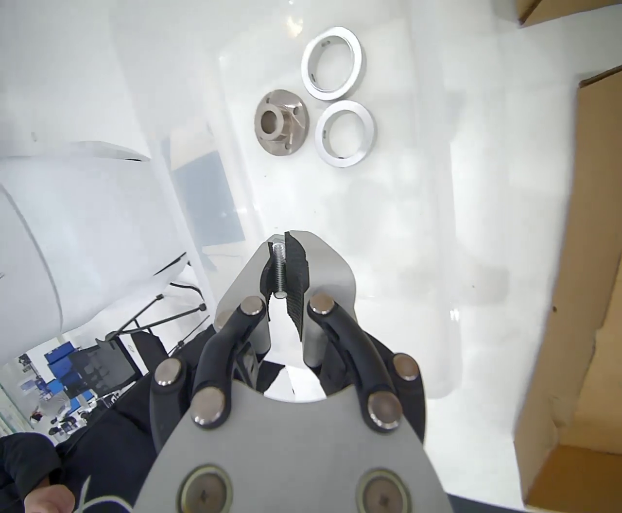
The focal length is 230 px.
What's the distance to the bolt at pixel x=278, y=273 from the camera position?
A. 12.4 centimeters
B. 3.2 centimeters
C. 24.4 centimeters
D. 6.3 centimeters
A. 12.4 centimeters

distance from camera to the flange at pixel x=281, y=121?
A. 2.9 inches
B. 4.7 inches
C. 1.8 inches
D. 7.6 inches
D. 7.6 inches

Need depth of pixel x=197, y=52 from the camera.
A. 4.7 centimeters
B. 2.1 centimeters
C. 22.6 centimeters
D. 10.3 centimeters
C. 22.6 centimeters

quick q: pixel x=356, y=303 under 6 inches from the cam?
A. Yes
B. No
B. No

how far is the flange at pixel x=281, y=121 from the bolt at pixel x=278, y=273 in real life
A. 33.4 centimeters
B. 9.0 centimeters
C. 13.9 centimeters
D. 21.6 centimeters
C. 13.9 centimeters

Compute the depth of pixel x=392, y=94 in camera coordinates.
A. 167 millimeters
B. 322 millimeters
A. 167 millimeters

